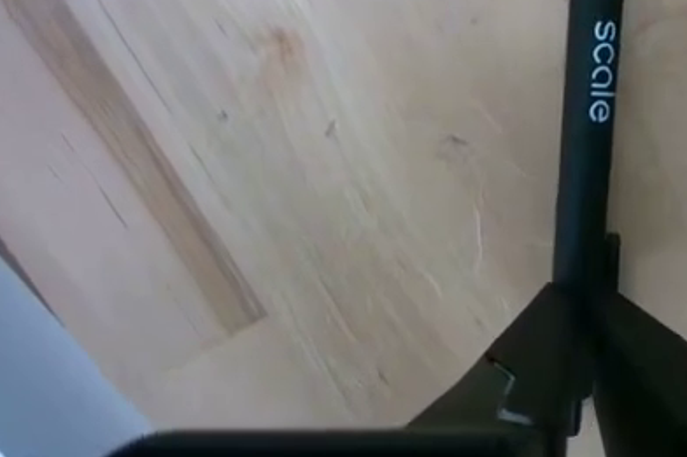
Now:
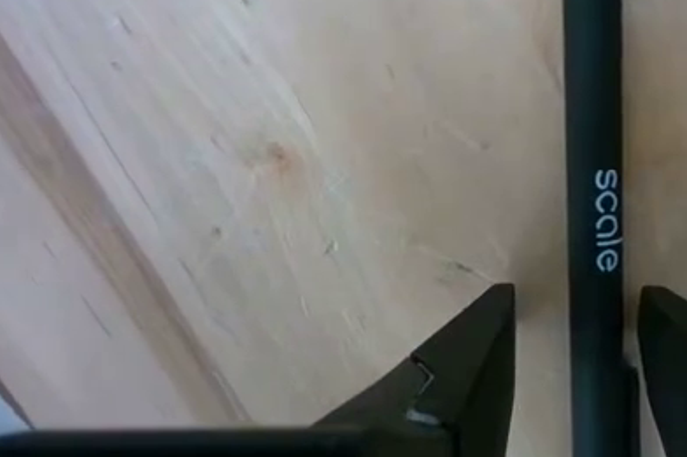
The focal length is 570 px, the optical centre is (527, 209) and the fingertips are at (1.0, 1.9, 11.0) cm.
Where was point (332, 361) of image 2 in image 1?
[334, 241]
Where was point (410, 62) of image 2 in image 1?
out of view
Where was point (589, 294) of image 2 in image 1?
[579, 153]
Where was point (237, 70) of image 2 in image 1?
out of view
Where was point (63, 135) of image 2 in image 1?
[79, 28]
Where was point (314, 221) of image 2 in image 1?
[316, 101]
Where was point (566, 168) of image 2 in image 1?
[568, 23]
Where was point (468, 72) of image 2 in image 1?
out of view
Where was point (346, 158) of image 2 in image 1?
[344, 39]
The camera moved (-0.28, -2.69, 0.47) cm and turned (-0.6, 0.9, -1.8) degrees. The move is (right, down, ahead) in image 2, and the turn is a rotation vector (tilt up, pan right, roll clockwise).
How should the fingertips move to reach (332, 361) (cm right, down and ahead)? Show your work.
Match in image 1: (334, 241)
Lens distortion: small
Without the rotation = (334, 241) rotated by (0.6, -0.9, 1.8) degrees = (323, 229)
Parallax in y = 229 - 361 = -132 px
Pixels from centre = 229 - 209 = 20 px
Depth = (focal length * move down - pixels from centre * move ahead) / parallax = (570 * (-2.69) - 20 * 0.47) / (-132) = (-1533.3 - 9.4) / (-132) = -1542.7 / (-132) = 11.7 cm
Right of the camera = (x - centre x) * depth / focal length = (332 - 527) * 11.7 / 570 = -4.0 cm
Down from the camera = (y - centre y) * depth / focal length = (361 - 209) * 11.7 / 570 = 3.1 cm
From the fingertips = (right, down, depth) - fingertips = (-4.0, 3.1, 11.7) - (1.0, 1.9, 11.0) = (-5.0, 1.2, 0.7) cm
Between the fingers? no
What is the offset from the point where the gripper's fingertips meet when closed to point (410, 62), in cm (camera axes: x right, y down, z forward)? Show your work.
Match in image 1: out of view, so can't triangulate
Depth ~ 10.4 cm
Right of the camera = (x - centre x) * depth / focal length = (410 - 527) * 10.4 / 570 = -2.1 cm
Down from the camera = (y - centre y) * depth / focal length = (62 - 209) * 10.4 / 570 = -2.7 cm
From the fingertips = (right, down, depth) - fingertips = (-2.1, -2.7, 10.4) - (1.0, 1.9, 11.0) = (-3.1, -4.6, -0.6) cm
Between the fingers? no
